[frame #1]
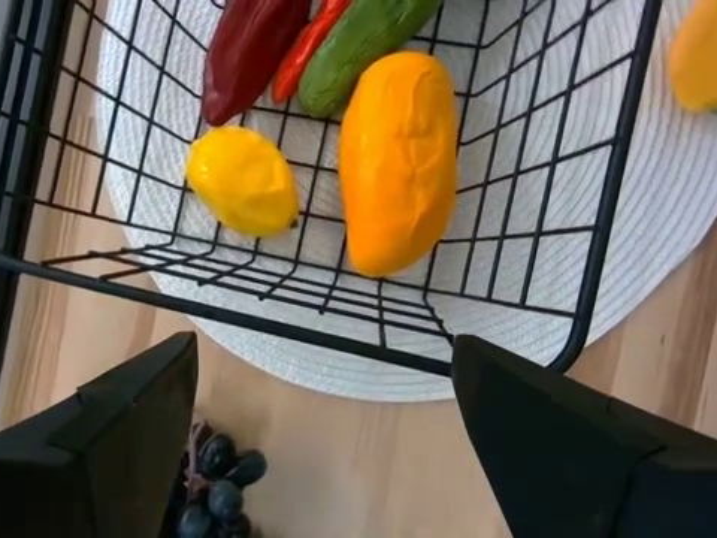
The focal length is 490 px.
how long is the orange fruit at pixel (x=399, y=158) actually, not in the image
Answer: Approximately 10.6 centimetres
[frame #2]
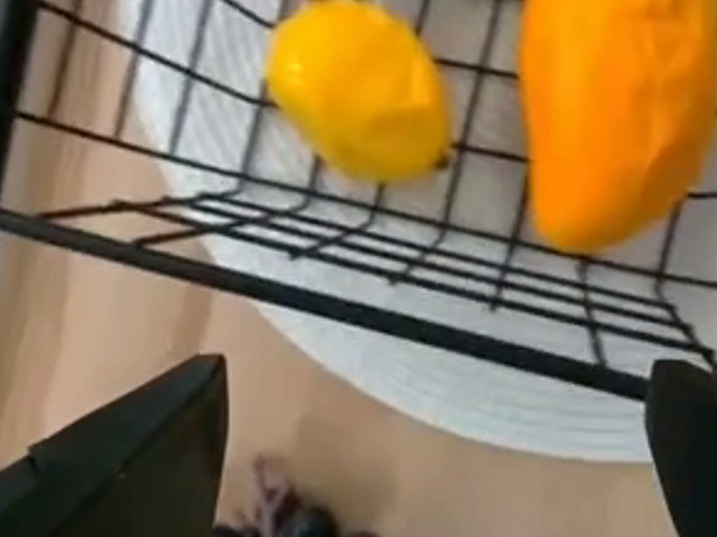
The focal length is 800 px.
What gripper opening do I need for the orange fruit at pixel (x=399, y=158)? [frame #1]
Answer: Approximately 5.7 centimetres
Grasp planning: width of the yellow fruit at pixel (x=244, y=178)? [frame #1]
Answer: Approximately 6.6 centimetres
